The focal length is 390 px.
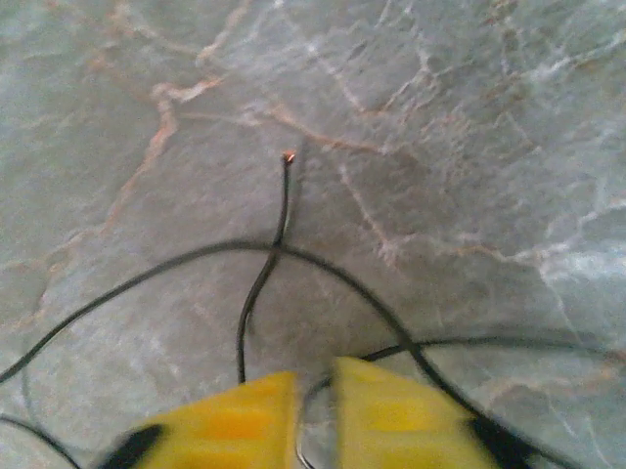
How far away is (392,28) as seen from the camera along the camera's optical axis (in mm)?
61

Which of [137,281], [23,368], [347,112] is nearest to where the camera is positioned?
[347,112]

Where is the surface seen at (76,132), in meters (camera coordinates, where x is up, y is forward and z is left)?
(0.023, 0.085, 0.051)

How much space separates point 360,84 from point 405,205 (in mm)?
23

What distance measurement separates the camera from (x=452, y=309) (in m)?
0.080

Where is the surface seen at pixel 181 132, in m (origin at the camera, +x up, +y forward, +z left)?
(0.021, 0.078, 0.026)

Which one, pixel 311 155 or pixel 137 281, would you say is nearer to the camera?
pixel 311 155

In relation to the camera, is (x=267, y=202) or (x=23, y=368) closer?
(x=267, y=202)

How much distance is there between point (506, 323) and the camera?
78 millimetres

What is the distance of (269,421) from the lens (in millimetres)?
66

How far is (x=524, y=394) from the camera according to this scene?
8.4 cm

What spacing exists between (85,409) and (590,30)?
170 mm

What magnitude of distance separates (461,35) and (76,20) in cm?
7.0

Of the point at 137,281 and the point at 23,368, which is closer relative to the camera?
the point at 137,281

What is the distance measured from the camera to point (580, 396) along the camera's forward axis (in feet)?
0.265

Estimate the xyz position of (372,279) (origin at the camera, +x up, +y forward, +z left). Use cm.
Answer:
(-0.9, 8.2, -1.4)

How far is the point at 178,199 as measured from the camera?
0.085 m

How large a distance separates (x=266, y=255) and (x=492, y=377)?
0.057 metres

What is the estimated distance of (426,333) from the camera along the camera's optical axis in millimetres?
84

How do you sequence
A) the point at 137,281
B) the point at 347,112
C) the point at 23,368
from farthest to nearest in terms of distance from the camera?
1. the point at 23,368
2. the point at 137,281
3. the point at 347,112

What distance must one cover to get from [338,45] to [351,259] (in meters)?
0.041

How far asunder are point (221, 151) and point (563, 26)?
0.060 meters

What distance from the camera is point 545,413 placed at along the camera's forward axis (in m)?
0.085
